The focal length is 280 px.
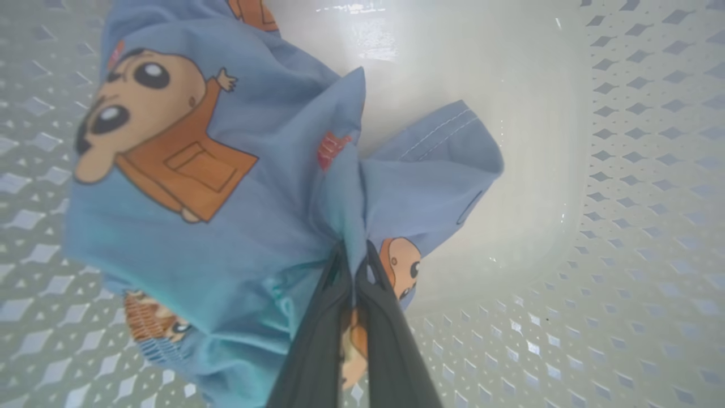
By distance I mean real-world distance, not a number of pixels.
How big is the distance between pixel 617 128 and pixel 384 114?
0.12m

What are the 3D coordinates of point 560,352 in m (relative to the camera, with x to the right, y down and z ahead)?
(0.101, 0.079, 0.137)

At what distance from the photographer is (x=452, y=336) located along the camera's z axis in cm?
15.9

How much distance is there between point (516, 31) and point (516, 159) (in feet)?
0.21

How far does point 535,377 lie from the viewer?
13.1cm

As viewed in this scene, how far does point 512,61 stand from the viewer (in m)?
0.14

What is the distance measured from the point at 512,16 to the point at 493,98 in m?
0.04

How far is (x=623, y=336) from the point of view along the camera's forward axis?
0.13 metres

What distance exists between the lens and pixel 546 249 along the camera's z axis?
0.17m

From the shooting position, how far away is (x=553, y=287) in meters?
0.16

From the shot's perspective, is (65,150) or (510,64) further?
(510,64)

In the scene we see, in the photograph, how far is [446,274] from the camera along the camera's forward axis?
6.62 inches

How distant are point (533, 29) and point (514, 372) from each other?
0.17 metres

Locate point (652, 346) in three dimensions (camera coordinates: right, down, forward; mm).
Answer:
(132, 68, 117)

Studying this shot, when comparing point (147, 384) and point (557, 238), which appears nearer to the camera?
point (147, 384)

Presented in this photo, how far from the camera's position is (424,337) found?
0.541 ft

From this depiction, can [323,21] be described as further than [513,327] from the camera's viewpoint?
No
